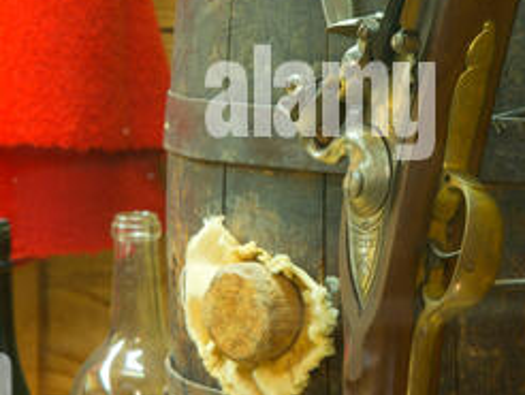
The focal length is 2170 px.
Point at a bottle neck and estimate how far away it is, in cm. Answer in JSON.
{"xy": [137, 289], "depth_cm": 130.5}
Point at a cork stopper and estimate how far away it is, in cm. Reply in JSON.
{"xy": [252, 312], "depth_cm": 114.0}
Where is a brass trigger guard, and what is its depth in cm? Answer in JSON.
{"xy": [430, 366], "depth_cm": 98.4}
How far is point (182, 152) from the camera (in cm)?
123.7
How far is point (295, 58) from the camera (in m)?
1.174
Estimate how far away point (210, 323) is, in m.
1.160
